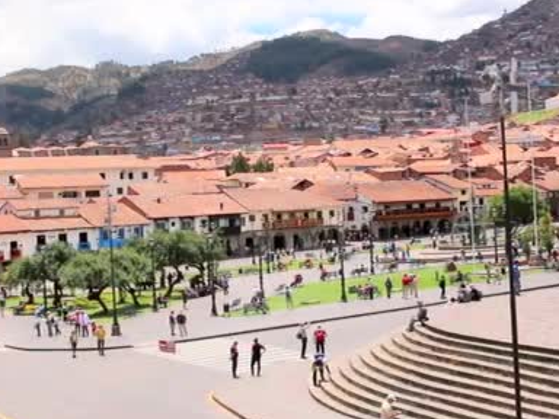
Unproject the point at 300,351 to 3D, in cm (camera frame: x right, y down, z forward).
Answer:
(62, 413, 3239)

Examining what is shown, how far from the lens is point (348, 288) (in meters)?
49.4

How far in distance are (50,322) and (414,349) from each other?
794 inches

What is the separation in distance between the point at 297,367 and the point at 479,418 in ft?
31.8

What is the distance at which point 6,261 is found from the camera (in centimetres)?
6982

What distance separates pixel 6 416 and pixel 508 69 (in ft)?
49.0

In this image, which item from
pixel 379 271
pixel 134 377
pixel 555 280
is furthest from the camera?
pixel 379 271

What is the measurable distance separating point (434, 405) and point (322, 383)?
4.49 metres

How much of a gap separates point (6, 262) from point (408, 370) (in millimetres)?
50857

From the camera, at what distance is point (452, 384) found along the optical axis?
21.4 metres

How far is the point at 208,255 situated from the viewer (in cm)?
5252

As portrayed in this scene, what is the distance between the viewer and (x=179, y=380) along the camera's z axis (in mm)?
28959

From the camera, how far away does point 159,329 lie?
39.9 meters

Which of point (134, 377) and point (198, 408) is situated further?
point (134, 377)

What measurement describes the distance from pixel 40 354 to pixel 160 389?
33.1 ft

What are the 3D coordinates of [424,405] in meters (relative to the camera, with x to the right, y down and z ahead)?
(2.78, 3.75, 21.31)

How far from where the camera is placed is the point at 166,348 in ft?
114

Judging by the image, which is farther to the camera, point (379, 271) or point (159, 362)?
point (379, 271)

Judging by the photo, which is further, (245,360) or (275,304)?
(275,304)

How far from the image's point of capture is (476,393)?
20429mm

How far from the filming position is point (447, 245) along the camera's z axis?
71.1 meters

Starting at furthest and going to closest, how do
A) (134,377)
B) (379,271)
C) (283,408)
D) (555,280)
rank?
(379,271) → (555,280) → (134,377) → (283,408)

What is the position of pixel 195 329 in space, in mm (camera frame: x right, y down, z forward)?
(-2935, 4211, 39006)
